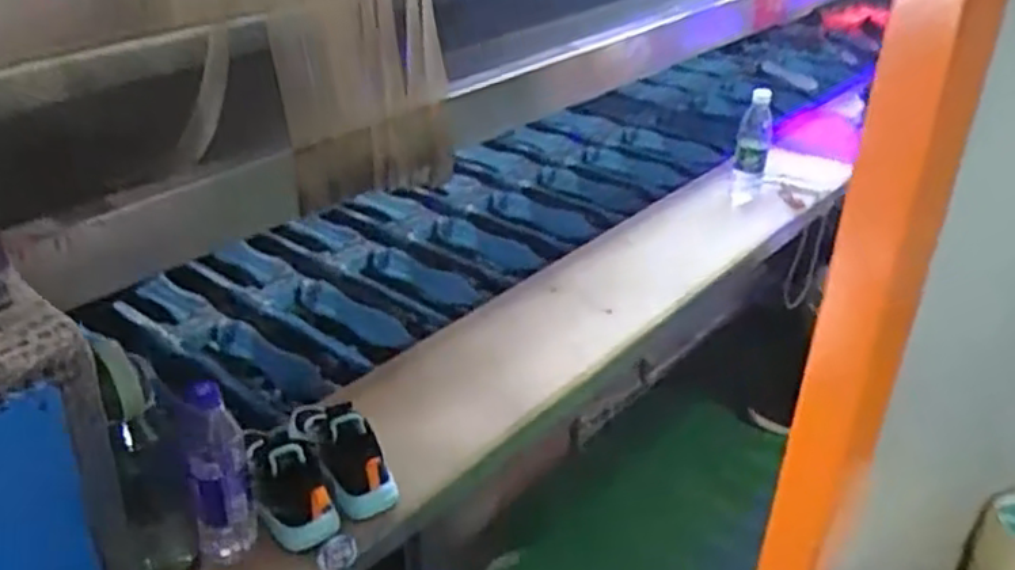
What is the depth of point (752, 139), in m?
1.698
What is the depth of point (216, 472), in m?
0.947
